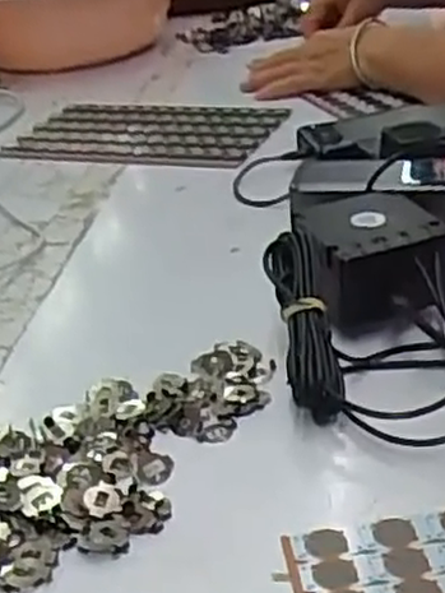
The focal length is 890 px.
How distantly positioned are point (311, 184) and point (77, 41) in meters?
0.702

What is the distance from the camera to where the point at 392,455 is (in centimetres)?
42.1

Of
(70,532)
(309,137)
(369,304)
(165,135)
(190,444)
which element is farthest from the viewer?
(165,135)

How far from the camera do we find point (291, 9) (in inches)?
49.75

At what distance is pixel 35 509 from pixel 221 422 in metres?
0.109

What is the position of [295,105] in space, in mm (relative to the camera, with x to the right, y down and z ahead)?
(73, -190, 931)

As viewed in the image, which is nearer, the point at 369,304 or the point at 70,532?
the point at 70,532

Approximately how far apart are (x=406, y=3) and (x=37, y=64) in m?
0.485

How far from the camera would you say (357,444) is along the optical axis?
0.433m

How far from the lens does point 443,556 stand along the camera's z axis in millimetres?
361

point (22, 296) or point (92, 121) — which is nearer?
point (22, 296)

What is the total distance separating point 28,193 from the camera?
0.792 metres

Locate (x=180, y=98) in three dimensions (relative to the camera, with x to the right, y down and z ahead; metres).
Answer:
(-0.046, -0.214, 1.010)

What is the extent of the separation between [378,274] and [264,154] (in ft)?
1.111

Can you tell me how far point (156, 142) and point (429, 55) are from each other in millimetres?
268

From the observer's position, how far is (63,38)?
1.201 metres

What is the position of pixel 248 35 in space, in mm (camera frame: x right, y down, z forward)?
(34, -341, 1231)

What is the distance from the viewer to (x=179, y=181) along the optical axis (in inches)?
31.36

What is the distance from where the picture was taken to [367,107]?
90.4 cm

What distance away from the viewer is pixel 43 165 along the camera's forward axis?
33.68 inches

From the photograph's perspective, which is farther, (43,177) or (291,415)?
(43,177)

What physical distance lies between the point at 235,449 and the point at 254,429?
0.017 m

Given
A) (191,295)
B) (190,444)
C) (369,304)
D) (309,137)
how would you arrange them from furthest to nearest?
1. (309,137)
2. (191,295)
3. (369,304)
4. (190,444)
